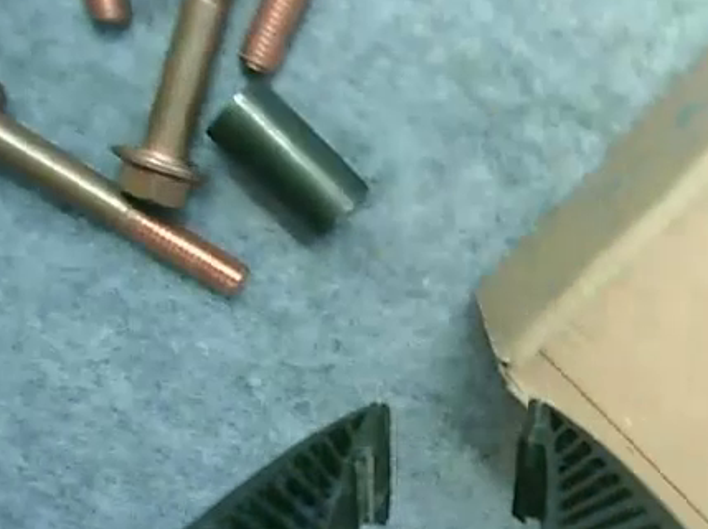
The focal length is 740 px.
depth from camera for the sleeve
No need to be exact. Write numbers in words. Sixteen centimetres
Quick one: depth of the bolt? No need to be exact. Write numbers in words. Seventeen centimetres
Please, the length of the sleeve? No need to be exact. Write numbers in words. Three centimetres
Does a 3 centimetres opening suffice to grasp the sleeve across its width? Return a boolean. True
